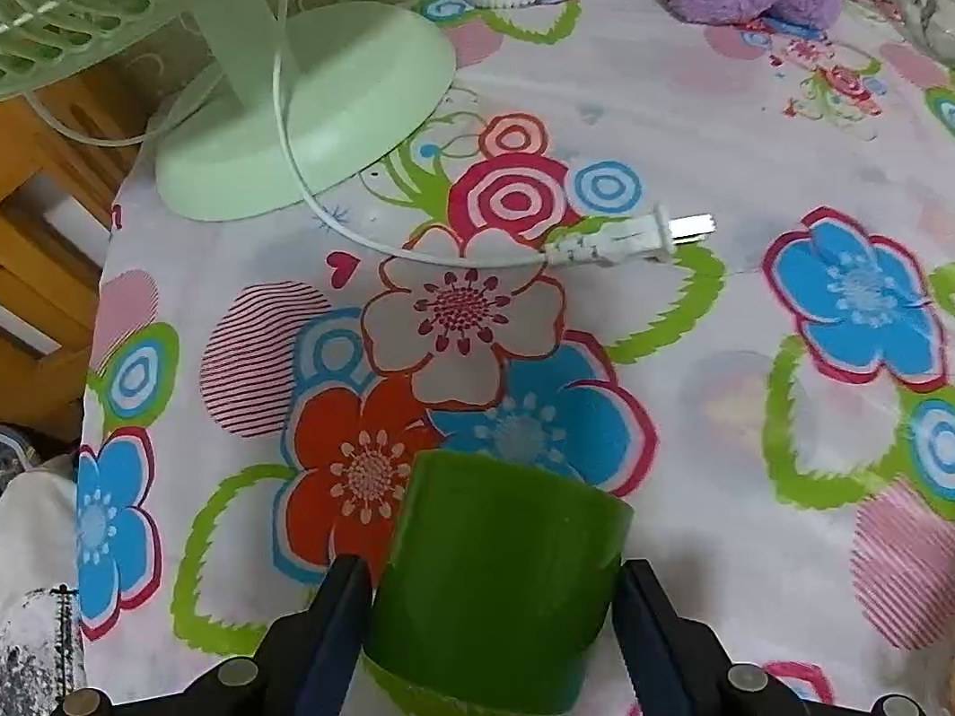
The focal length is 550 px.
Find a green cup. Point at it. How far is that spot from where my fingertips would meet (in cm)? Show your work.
Where the fingertips would meet: pixel (485, 568), depth ≈ 13.1 cm
Green cup: pixel (498, 581), depth ≈ 9.9 cm
Forward = object depth - fingertip depth = 9.9 - 13.1 = -3.2 cm
Right of the fingertips ≈ 0.2 cm
Down from the fingertips ≈ -0.6 cm
Total distance = √(forward² + right² + down²) = √((-3.2)² + 0.2² + (-0.6)²) = 3.3 cm
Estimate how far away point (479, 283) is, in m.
0.19
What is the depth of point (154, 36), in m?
0.24
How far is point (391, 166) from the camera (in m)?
0.22
